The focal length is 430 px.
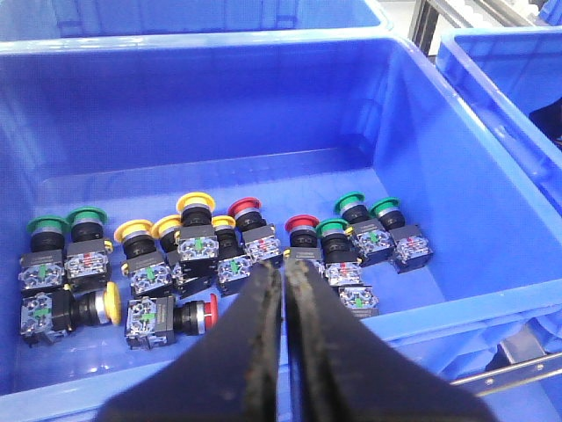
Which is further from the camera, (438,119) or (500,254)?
(438,119)

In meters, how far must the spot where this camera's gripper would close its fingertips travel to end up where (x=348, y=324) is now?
0.040

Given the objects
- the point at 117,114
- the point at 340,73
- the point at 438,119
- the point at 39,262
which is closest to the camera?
the point at 39,262

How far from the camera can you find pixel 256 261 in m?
0.423

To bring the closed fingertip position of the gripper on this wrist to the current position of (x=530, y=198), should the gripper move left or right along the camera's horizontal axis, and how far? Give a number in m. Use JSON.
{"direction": "right", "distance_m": 0.186}

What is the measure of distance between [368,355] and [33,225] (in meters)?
0.423

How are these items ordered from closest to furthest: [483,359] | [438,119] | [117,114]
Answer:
[483,359]
[438,119]
[117,114]

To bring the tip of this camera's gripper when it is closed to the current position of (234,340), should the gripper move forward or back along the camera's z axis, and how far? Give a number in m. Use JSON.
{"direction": "back", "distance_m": 0.043}

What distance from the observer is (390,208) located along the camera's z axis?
1.561 feet

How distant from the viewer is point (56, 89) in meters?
0.412

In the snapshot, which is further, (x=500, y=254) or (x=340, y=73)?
(x=340, y=73)

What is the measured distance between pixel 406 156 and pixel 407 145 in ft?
0.042

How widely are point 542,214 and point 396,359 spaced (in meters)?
0.300

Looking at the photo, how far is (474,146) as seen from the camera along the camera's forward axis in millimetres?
374

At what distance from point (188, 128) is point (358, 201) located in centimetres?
20.8

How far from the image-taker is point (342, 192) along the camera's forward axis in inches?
20.80

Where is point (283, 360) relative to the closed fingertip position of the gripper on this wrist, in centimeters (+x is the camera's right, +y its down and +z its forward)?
(0.1, 5.8, 12.0)

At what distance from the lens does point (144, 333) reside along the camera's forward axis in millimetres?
360

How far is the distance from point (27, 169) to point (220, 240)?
217 mm

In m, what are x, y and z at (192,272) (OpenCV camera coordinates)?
(-0.081, 0.073, 0.393)

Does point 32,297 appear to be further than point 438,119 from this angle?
No

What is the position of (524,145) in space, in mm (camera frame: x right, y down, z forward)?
(217, -42, 389)

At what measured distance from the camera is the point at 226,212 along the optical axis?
491 millimetres

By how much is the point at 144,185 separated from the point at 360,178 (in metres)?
0.262

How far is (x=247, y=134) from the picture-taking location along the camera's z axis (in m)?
0.519

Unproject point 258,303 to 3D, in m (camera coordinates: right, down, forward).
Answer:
(-0.005, 0.022, 0.088)

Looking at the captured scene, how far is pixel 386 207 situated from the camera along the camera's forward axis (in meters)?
0.479
